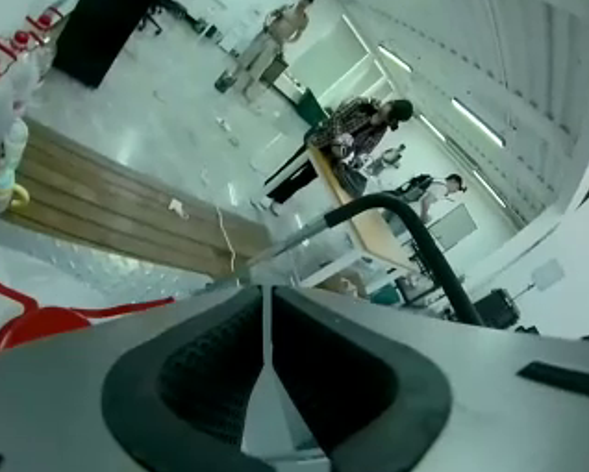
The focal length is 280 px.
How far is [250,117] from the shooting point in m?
3.665

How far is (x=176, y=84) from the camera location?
249.4 centimetres

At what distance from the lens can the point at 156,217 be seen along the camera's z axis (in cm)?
133.8

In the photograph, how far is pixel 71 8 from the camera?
1.192m

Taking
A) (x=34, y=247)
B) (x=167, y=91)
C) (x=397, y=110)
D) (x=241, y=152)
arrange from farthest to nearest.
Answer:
(x=241, y=152)
(x=167, y=91)
(x=397, y=110)
(x=34, y=247)

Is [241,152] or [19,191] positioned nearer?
[19,191]

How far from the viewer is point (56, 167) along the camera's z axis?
37.58 inches

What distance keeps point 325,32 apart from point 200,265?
473.0 centimetres

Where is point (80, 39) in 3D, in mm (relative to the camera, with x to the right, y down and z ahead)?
(-1342, -1148, 1143)

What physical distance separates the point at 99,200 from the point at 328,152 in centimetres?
171.6

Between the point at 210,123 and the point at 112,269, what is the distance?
2.357 meters

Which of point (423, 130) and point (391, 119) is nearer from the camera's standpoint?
point (391, 119)

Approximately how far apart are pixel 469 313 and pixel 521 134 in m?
4.254

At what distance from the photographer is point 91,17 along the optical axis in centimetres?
106.4

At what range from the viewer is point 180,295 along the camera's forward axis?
82.3 centimetres

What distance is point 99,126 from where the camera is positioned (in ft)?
4.564

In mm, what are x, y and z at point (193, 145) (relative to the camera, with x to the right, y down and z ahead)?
(-856, -744, 2172)

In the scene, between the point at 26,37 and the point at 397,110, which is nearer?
the point at 26,37

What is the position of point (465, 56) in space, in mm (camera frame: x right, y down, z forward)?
(2376, -2207, 2933)

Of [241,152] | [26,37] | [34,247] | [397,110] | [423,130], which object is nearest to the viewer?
[34,247]

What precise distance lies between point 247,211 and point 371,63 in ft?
14.039

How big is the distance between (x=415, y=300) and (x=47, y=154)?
3.477 m

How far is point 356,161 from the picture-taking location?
225.4cm
